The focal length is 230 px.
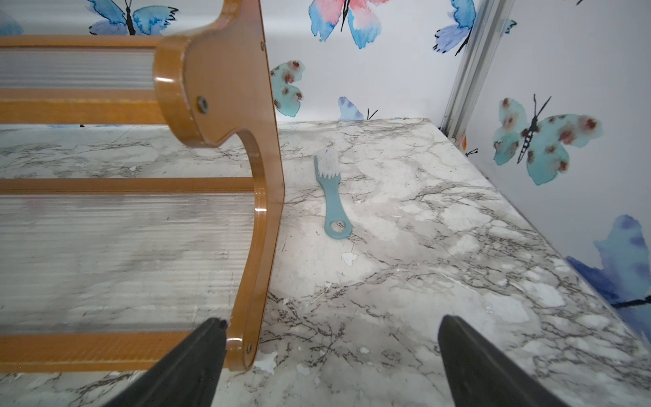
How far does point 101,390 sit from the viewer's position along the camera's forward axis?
15.1cm

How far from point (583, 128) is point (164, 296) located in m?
0.477

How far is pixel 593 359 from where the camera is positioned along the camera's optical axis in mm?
168

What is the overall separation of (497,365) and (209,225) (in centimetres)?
26.1

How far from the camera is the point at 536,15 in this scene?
0.315m

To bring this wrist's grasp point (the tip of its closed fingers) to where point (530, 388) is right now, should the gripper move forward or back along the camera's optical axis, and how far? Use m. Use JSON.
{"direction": "back", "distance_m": 0.038}

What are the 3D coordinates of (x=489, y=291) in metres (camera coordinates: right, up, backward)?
(0.146, -0.076, -0.206)

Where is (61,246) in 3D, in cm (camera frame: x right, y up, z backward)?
(-26.8, -4.2, -22.9)

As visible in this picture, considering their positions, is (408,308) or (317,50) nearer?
(408,308)

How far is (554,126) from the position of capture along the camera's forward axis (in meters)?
0.299

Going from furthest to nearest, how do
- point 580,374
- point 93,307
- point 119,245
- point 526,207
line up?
1. point 526,207
2. point 119,245
3. point 93,307
4. point 580,374

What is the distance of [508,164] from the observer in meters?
0.371

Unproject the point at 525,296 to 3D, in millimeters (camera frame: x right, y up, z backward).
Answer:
(176, -79, -203)

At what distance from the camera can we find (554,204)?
30.3 centimetres

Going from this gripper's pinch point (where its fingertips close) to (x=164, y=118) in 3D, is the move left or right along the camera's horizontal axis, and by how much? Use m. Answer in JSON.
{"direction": "left", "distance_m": 0.064}

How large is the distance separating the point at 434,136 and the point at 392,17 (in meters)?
0.198

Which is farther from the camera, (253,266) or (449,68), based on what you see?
(449,68)

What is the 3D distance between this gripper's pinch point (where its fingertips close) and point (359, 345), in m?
0.096

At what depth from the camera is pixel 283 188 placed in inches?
11.09

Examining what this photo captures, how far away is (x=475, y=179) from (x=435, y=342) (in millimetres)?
239

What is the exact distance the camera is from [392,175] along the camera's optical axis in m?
0.333

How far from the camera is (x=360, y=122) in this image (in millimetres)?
465

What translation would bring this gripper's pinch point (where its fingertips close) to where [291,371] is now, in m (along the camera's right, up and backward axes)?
(-0.025, -0.060, -0.064)

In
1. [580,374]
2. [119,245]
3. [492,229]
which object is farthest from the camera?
[492,229]

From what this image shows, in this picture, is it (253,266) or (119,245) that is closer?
(253,266)

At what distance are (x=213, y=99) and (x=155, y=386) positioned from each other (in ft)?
0.328

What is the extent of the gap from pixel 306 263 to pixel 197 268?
0.102 metres
